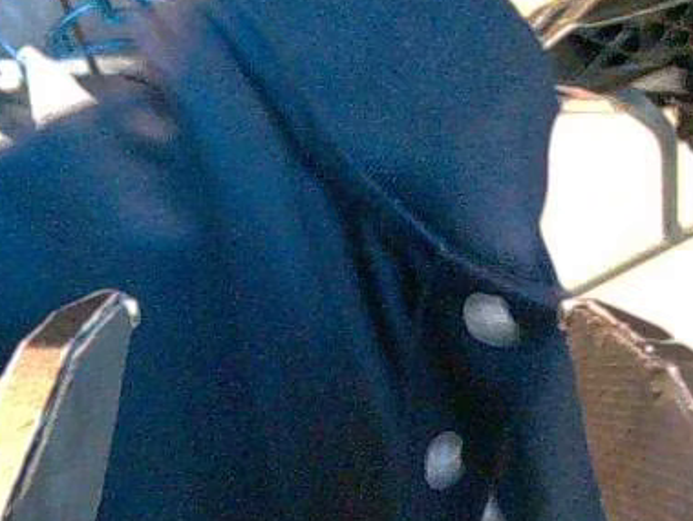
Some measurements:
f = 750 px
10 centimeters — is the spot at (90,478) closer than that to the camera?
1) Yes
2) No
1) Yes
